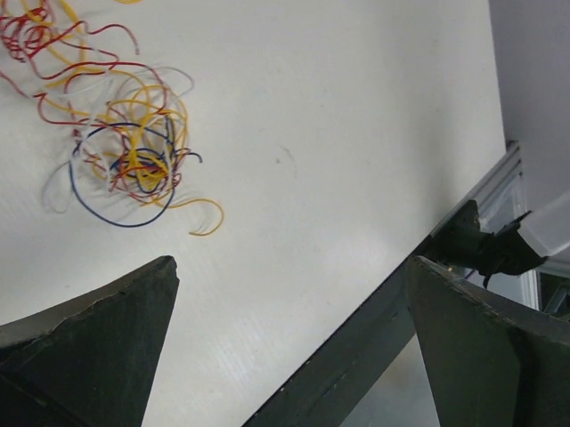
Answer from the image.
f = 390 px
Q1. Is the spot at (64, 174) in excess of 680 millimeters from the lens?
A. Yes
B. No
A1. B

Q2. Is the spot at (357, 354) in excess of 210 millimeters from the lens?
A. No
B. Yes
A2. B

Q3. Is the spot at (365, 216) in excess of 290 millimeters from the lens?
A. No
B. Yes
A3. B

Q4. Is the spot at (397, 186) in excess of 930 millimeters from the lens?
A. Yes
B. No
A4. B

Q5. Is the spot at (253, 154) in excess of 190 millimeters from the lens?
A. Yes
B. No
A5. A

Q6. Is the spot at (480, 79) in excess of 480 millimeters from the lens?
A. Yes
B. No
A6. A

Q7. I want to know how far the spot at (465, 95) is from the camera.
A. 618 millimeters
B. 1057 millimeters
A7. A

